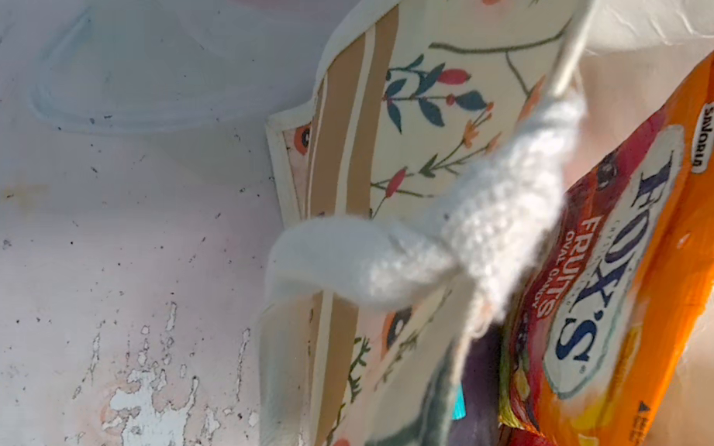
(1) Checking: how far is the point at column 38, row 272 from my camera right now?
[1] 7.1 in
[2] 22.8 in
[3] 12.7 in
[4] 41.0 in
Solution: [3]
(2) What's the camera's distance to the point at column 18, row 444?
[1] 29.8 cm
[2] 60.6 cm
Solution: [1]
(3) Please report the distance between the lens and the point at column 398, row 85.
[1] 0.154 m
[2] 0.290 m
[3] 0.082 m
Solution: [1]
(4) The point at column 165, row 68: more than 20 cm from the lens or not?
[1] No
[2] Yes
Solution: [2]
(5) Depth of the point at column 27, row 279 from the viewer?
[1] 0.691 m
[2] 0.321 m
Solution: [2]
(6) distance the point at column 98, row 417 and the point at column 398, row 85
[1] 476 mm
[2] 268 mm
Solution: [2]
